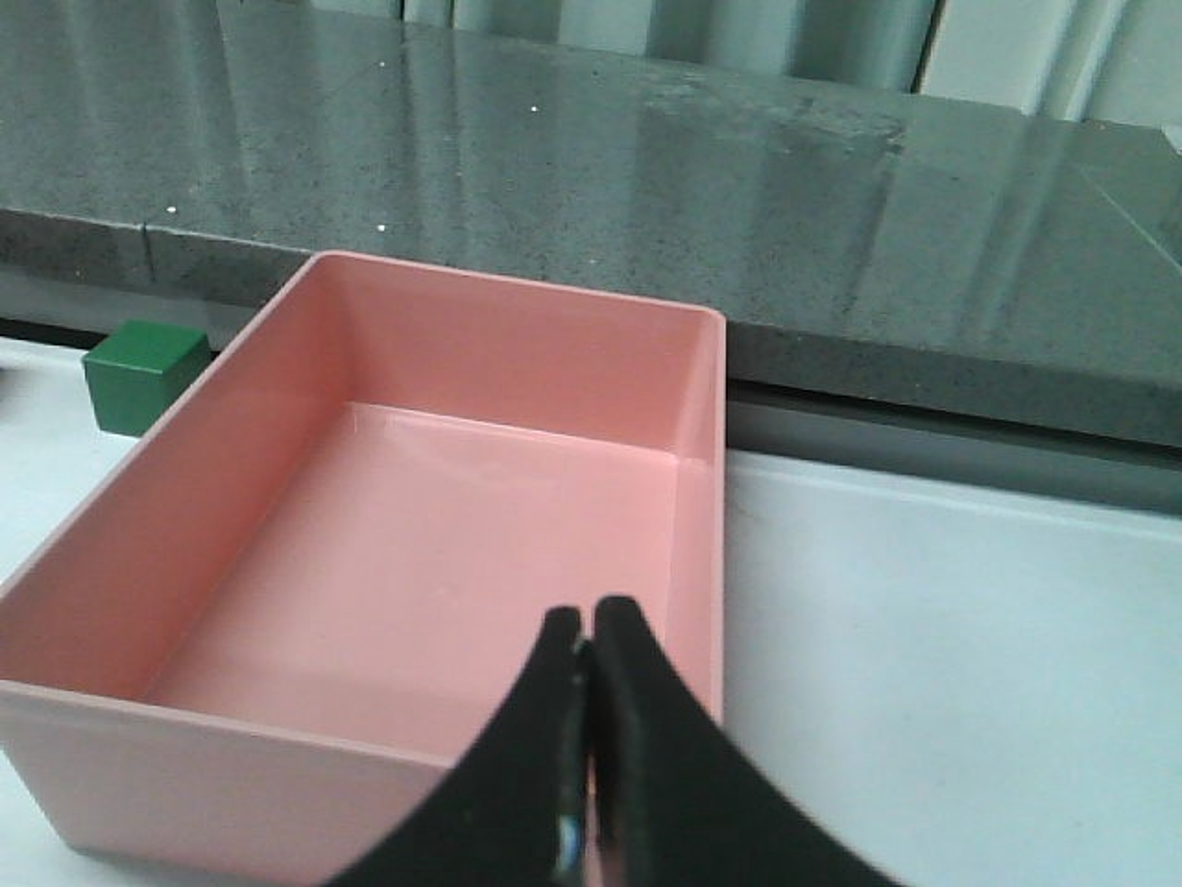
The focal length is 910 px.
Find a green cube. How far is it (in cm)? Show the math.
Position in the image: (141, 368)
Edge pixels: (94, 414), (177, 327)
Span in the image = √((177 − 94)² + (414 − 327)²) = 120 px
Real span ≈ 6.8 cm
Depth = focal length × real span ÷ span in the image = 910 × 6.8 ÷ 120 = 51.6 cm
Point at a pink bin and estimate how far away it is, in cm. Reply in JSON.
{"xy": [281, 619], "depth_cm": 42.8}
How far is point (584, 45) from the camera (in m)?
1.080
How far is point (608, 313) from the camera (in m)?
0.528
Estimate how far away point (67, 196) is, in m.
0.564
